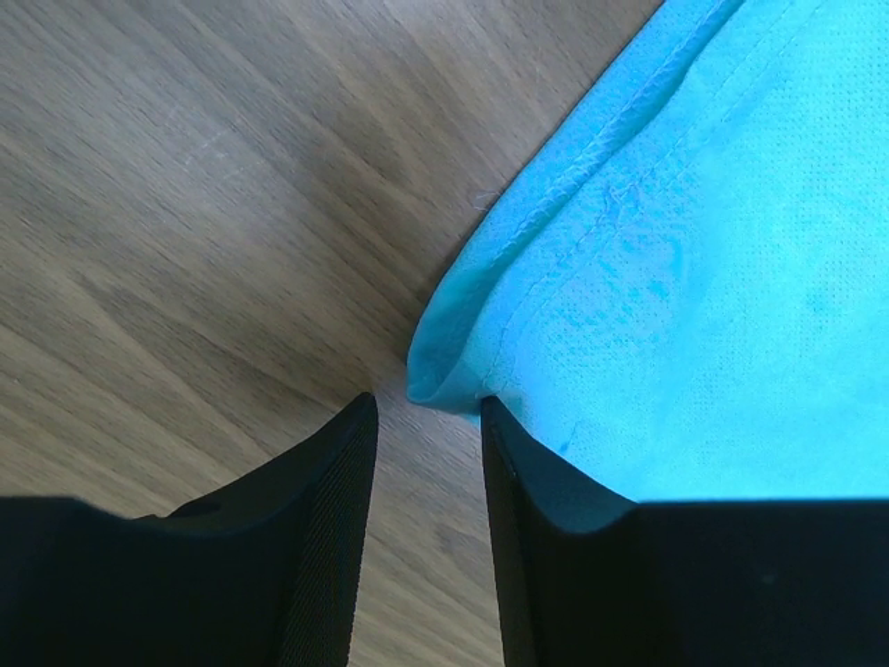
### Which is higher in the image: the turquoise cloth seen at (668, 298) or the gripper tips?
the turquoise cloth seen at (668, 298)

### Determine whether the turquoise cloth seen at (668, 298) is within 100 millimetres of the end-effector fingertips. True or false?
true

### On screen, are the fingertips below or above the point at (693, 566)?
above

